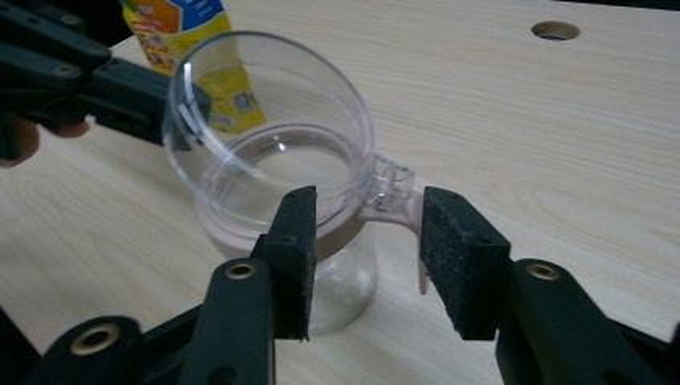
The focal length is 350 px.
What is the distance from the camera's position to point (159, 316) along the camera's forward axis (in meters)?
0.218

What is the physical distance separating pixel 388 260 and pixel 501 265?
0.155 m

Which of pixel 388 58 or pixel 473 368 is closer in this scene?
pixel 473 368

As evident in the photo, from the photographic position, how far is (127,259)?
0.251 meters

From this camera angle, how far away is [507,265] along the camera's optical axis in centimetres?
7.4

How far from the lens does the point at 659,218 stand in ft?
0.733

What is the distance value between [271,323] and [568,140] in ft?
0.983

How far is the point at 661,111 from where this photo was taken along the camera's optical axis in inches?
11.34

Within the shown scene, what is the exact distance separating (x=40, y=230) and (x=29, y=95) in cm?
21.9

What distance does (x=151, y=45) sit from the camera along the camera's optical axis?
1.005 ft

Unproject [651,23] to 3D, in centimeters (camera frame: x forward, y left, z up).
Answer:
(38.1, -34.4, 18.7)

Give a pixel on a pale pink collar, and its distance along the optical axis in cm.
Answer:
[337,233], 13.6 cm

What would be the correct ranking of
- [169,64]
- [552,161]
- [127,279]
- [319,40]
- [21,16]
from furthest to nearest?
[319,40]
[169,64]
[552,161]
[127,279]
[21,16]

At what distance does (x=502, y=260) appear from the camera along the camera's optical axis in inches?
2.89

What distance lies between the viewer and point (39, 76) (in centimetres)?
11.6

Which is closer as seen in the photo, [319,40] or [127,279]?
[127,279]

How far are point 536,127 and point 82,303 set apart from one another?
0.367 metres

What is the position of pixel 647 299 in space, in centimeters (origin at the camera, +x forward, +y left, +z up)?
(19.2, -17.1, -5.9)
